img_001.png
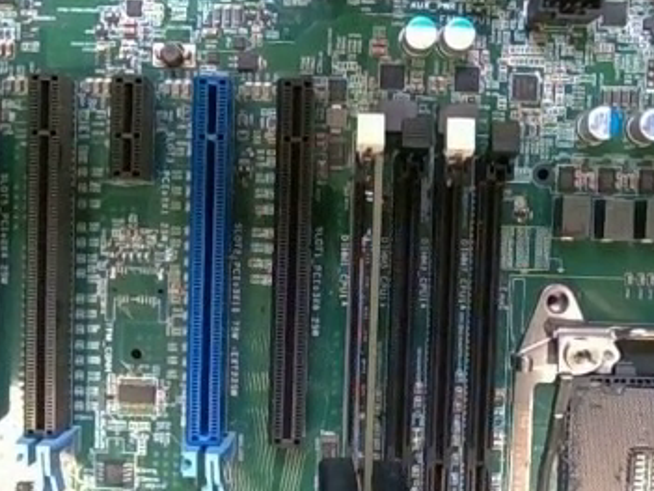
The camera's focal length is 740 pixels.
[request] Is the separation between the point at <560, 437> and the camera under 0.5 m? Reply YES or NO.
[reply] YES
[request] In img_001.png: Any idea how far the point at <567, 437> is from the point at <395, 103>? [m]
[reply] roughly 0.095 m
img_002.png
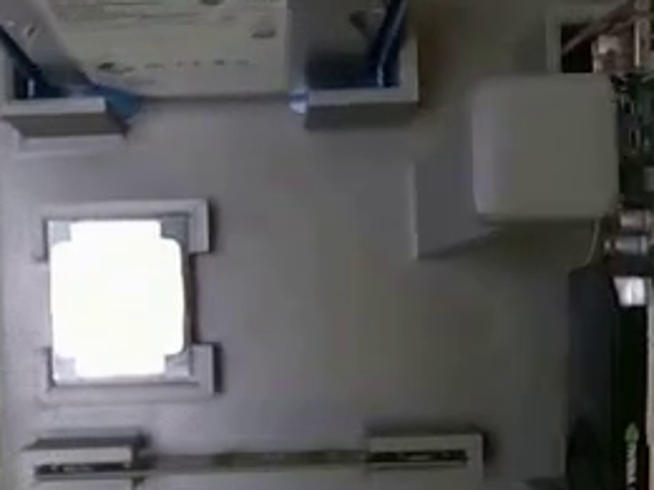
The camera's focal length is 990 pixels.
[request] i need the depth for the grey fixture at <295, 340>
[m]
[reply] Approximately 0.330 m.
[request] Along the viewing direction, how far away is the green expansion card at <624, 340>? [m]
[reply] I'd say 0.264 m.
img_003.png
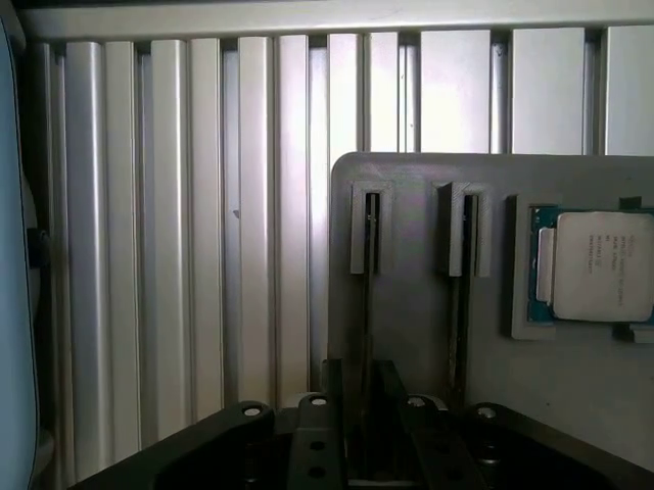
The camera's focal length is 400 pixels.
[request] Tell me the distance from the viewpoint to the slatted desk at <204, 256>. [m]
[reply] It's 0.186 m away.
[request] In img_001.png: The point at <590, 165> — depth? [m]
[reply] I'd say 0.188 m.
